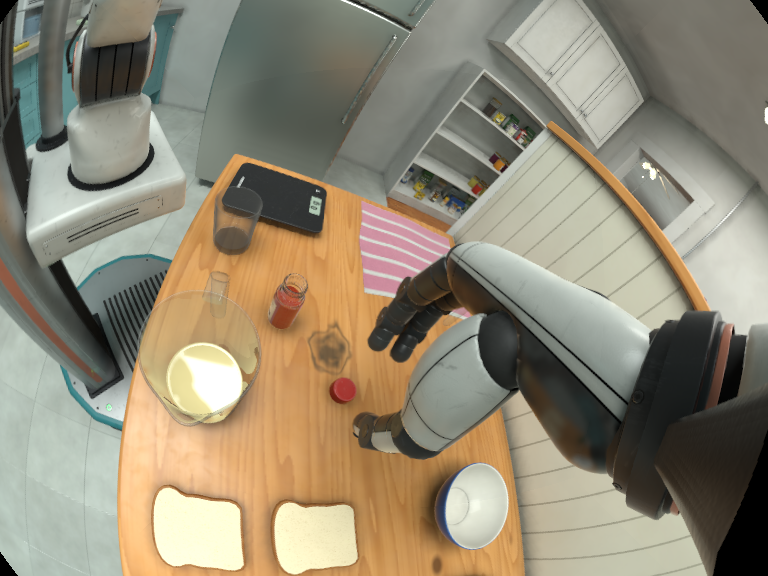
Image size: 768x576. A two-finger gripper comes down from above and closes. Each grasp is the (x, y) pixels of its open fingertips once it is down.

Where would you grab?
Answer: [[269, 286], [309, 305]]

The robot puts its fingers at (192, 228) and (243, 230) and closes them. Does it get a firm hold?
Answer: No

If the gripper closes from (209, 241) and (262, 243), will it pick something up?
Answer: No

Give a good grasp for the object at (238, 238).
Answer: [[210, 227], [260, 230]]

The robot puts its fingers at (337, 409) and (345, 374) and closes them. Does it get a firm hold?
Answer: Yes

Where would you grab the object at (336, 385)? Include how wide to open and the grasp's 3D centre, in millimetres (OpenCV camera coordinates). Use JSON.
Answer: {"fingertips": [[330, 375], [352, 408]], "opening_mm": 60, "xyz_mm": [-65, 158, 403]}

